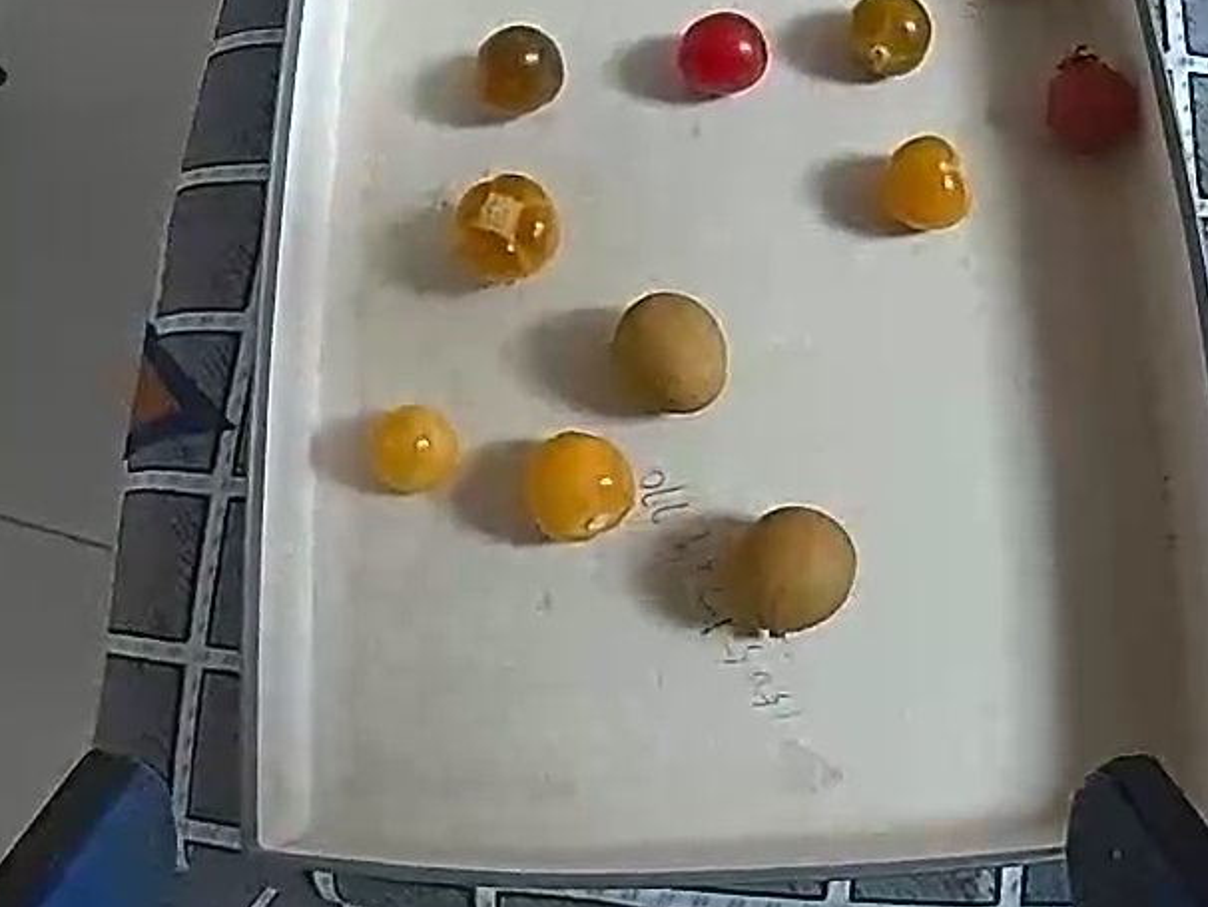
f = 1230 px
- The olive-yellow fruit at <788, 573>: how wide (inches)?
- I'd put it at 1.1 in.
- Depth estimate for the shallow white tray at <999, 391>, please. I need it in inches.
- About 10.9 in from the camera.
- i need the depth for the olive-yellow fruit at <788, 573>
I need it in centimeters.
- The camera is 25.4 cm from the olive-yellow fruit at <788, 573>.
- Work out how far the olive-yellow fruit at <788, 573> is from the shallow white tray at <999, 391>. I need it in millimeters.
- About 70 mm apart.
